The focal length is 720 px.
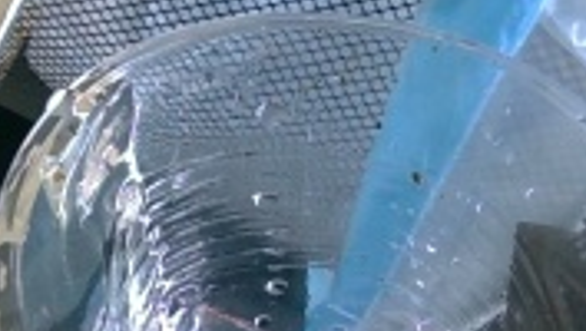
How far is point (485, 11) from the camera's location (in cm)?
16.3

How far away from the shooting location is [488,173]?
0.13 metres

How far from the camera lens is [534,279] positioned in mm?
121

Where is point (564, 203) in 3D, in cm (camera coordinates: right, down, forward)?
(4.1, 0.6, 11.2)

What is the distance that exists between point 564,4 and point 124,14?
120 millimetres

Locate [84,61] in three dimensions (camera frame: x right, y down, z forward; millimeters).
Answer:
(-67, -33, 232)

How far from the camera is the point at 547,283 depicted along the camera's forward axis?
0.379ft

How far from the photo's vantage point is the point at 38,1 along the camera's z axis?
221 mm

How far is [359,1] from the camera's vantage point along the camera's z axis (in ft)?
0.65

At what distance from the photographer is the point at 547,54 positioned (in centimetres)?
17.5

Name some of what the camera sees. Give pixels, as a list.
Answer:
- clear plastic cup (345, 326)

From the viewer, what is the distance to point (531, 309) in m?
0.12
